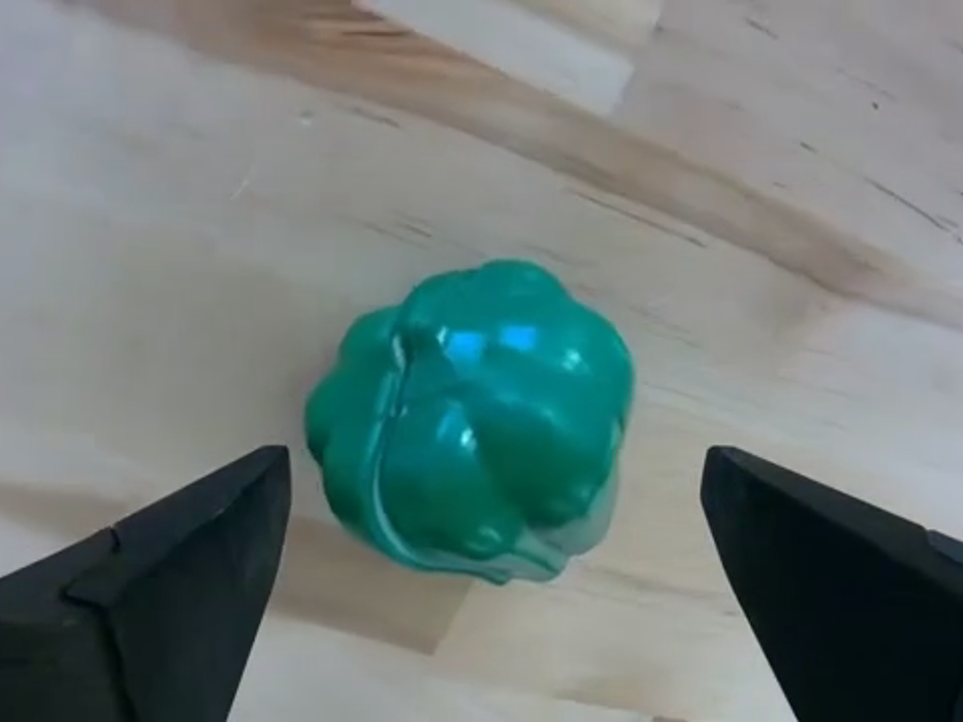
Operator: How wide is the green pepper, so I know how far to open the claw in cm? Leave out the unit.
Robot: 4.6
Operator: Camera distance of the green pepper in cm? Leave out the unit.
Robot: 8.7
